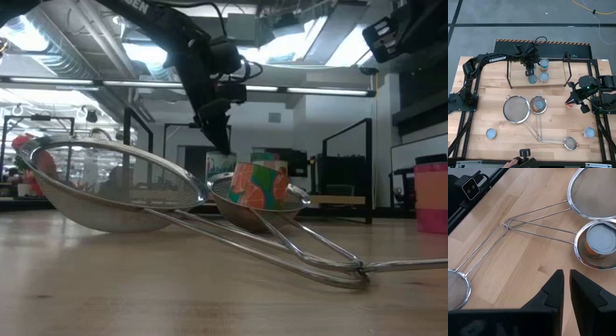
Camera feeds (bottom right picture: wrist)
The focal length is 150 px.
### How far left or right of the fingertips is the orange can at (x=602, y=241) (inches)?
right by 3.2 inches

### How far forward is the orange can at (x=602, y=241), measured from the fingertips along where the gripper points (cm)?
roughly 17.4 centimeters

